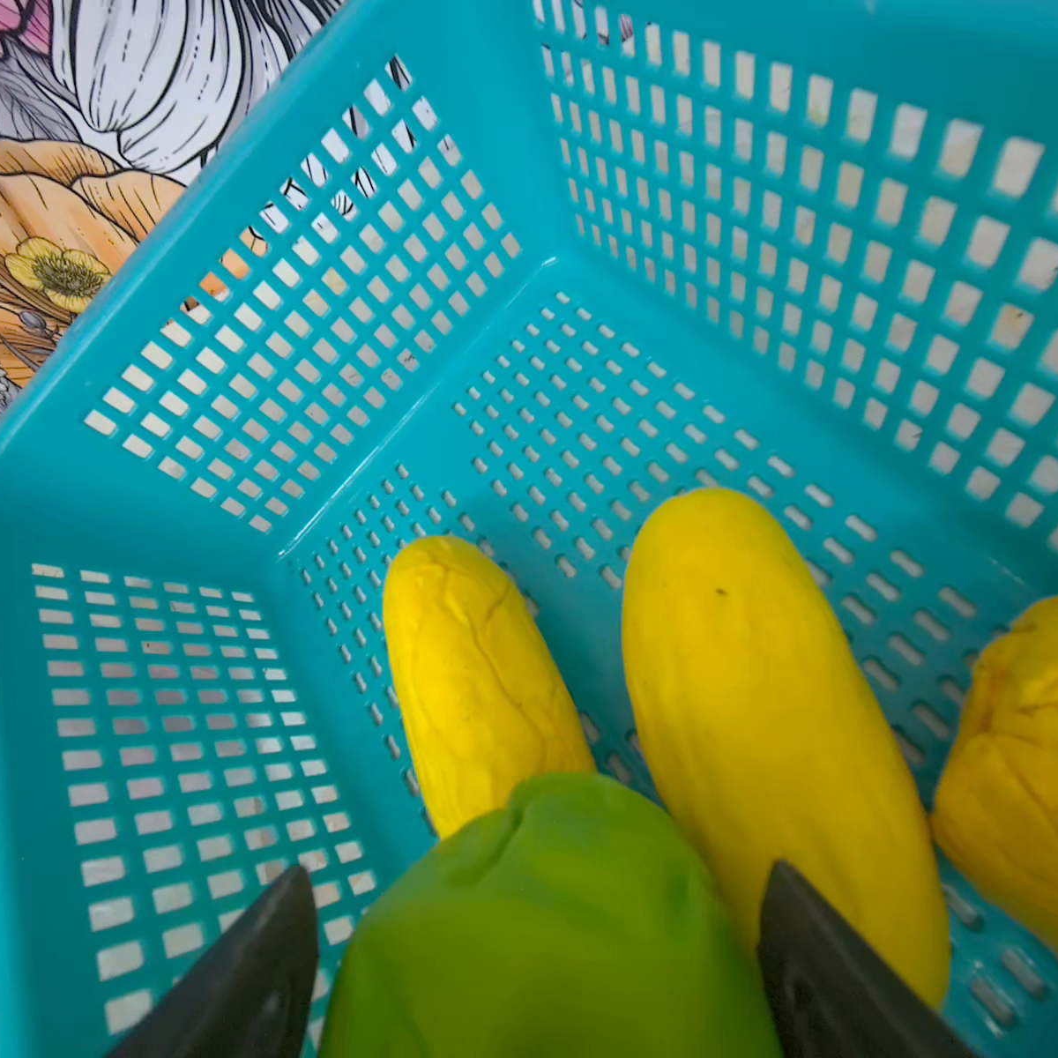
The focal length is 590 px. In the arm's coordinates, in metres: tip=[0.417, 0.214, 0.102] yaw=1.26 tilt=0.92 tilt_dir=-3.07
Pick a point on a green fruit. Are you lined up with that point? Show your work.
Green fruit: pixel (550, 935)
Going straight down, the gripper lands at: (530, 900)
Offset right in the image ≈ 0.009 m
Offset up in the image ≈ -0.002 m
Image right, in the arm's axes = (cos(yaw), sin(yaw)) = (cos(1.26), sin(1.26)) = (0.306, 0.952)
Image up, in the arm's axes = (-sin(yaw), cos(yaw)) = (-0.952, 0.306)
Move = offset right × image right + offset up × image up = 0.009 × (0.306, 0.952) + (-0.002) × (-0.952, 0.306) = (0.005, 0.008) m
New position = tip + move = (0.417, 0.214) + (0.005, 0.008) = (0.422, 0.222) m
Length of the move = √(0.005² + 0.008²) = 0.009 m
Lined up (within 0.02 m)? 0.009 < 0.02, so yes
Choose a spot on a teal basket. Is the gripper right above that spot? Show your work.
Teal basket: pixel (167, 686)
Going straight down, the gripper lands at: (530, 900)
Offset right in the image ≈ -0.149 m
Offset up in the image ≈ 0.049 m
Image right, in the arm's axes = (cos(yaw), sin(yaw)) = (cos(1.26), sin(1.26)) = (0.306, 0.952)
Image up, in the arm's axes = (-sin(yaw), cos(yaw)) = (-0.952, 0.306)
Move = offset right × image right + offset up × image up = -0.149 × (0.306, 0.952) + 0.049 × (-0.952, 0.306) = (-0.092, -0.127) m
New position = tip + move = (0.417, 0.214) + (-0.092, -0.127) = (0.325, 0.087) m
Length of the move = √((-0.092)² + (-0.127)²) = 0.157 m
Lined up (within 0.02 m)? 0.157 ≥ 0.02, so no
